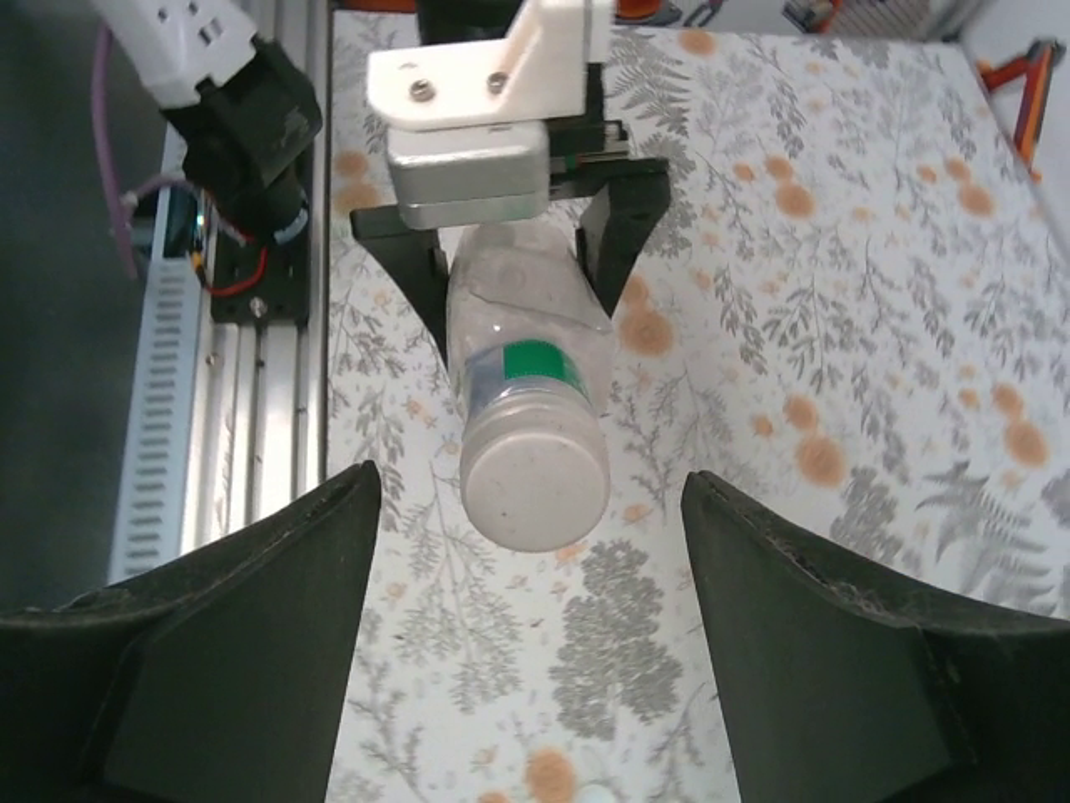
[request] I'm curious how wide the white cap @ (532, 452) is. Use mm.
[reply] About 40 mm.
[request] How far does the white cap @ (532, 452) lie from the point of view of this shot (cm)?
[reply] About 17.3 cm.
